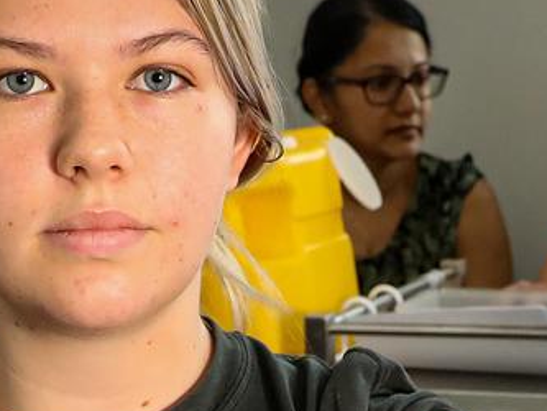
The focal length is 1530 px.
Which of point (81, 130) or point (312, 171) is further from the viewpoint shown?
point (312, 171)

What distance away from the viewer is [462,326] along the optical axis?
79.3 inches

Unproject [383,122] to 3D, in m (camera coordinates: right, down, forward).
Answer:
(0.24, -0.18, 3.37)

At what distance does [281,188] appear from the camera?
2107 mm

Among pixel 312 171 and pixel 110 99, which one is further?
pixel 312 171

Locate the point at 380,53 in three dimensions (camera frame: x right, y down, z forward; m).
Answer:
(0.24, -0.34, 3.40)

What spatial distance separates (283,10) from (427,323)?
6.37 ft

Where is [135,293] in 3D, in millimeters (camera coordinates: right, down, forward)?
(-96, 61, 1066)

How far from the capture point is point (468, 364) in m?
2.11

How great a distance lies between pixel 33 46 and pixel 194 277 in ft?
0.67

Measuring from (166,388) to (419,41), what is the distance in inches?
93.6

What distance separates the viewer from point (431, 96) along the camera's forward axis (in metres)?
3.44

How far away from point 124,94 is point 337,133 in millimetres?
2402

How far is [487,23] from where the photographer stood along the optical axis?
3.70m

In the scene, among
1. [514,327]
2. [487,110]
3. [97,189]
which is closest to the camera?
[97,189]

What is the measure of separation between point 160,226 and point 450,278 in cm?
188

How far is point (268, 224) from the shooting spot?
214cm

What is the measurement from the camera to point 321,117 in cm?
349

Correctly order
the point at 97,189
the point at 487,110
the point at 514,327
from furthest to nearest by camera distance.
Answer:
the point at 487,110 → the point at 514,327 → the point at 97,189

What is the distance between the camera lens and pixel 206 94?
112cm

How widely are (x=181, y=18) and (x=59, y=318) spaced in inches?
9.2

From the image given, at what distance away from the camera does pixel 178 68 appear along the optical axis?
3.63ft
